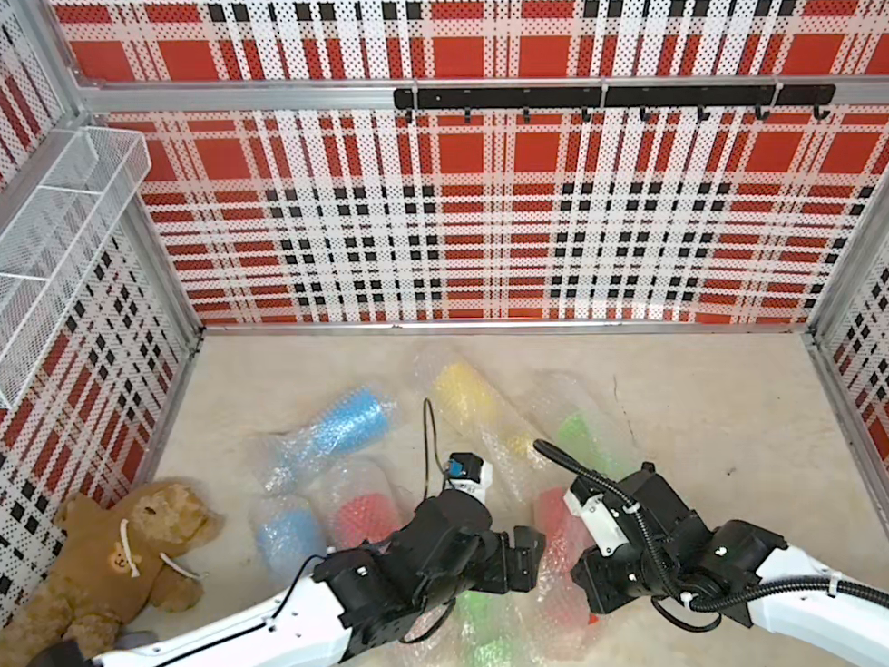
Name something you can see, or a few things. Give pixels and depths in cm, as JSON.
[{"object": "blue glass in bubble wrap", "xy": [358, 415], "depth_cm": 101.0}]
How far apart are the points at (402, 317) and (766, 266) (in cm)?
67.6
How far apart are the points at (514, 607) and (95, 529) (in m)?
0.564
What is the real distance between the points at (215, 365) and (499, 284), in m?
0.539
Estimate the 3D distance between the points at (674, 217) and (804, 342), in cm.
35.4
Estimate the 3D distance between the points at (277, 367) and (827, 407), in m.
0.952
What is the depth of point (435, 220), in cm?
111.4
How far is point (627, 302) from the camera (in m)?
1.272
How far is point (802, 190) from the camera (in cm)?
106.1
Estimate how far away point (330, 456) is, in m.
1.007
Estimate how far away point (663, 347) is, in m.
1.236
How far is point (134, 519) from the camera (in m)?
0.879
